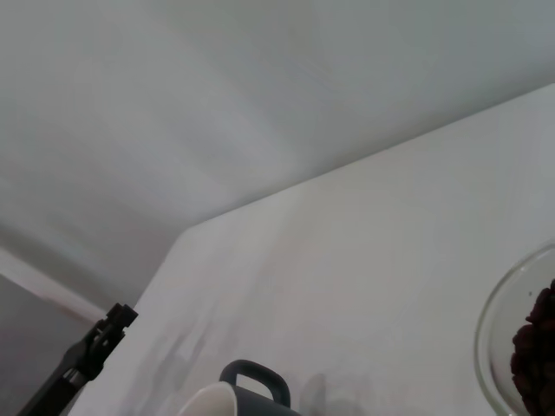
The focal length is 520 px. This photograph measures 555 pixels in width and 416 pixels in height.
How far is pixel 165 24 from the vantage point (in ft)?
1.785

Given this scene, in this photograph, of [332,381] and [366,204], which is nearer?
[332,381]

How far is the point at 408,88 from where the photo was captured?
1.622 feet

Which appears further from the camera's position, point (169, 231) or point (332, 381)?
point (169, 231)

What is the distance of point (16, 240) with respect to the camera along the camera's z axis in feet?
4.034

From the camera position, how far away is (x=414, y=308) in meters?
0.377

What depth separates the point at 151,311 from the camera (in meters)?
0.812

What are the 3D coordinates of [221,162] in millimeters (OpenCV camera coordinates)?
(-83, -63, 707)

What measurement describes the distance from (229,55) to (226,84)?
0.042 m

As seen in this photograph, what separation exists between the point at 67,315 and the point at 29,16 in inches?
44.03

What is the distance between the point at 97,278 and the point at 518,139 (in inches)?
43.42

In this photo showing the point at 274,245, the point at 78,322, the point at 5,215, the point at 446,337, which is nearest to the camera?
the point at 446,337

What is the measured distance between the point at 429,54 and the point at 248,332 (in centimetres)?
31.7

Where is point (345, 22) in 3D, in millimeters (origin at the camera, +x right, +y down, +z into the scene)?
(55, -164, 464)

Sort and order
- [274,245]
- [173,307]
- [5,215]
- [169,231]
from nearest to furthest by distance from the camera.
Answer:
1. [274,245]
2. [173,307]
3. [169,231]
4. [5,215]

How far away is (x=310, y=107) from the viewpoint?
0.561 m

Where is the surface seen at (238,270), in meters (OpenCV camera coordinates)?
(-0.055, 0.077, 0.650)

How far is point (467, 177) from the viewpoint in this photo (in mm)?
420

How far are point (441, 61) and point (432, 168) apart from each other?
0.092m

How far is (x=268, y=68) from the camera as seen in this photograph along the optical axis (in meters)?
0.539

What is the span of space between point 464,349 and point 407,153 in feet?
0.774

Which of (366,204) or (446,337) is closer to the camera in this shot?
(446,337)

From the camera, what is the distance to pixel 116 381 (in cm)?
74.4
